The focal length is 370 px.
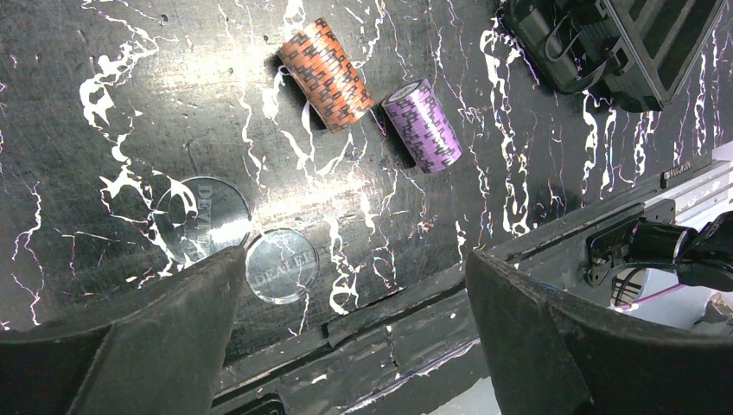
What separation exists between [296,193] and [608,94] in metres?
0.403

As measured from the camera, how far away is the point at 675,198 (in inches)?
22.31

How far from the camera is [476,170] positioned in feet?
1.216

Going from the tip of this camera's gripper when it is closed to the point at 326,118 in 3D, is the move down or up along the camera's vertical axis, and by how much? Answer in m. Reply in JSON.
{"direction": "up", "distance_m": 0.084}

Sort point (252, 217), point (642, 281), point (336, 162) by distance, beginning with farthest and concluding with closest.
point (642, 281) → point (336, 162) → point (252, 217)

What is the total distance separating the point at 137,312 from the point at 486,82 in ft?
1.170

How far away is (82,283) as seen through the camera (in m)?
0.235

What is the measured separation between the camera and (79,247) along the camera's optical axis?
232 millimetres

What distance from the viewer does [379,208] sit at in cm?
32.7

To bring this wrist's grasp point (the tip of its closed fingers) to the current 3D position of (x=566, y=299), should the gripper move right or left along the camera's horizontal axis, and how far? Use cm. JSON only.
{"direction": "right", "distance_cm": 5.3}

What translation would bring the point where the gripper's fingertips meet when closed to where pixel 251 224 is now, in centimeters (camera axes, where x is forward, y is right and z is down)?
(12.8, -7.8, -0.8)

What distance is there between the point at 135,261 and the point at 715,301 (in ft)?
2.917

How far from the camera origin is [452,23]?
330 millimetres

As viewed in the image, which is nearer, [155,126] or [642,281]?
[155,126]

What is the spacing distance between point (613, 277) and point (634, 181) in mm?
136

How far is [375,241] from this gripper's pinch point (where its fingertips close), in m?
0.182

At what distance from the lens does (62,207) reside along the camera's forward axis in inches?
8.83

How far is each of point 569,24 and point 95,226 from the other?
43.6 cm

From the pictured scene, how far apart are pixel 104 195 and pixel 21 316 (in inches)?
3.40

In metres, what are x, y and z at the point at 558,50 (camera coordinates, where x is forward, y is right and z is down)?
(0.361, 0.194, -0.157)

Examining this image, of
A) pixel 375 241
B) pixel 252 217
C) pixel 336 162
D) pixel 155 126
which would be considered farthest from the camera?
pixel 375 241

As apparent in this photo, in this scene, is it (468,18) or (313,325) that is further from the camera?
(468,18)

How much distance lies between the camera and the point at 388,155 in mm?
322

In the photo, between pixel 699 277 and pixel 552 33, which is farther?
pixel 699 277

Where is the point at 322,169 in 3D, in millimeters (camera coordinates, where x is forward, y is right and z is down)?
(297, -29, -33)

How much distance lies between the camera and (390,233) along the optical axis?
0.336 m

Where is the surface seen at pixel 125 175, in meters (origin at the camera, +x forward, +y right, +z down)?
(0.237, -0.149, -0.022)
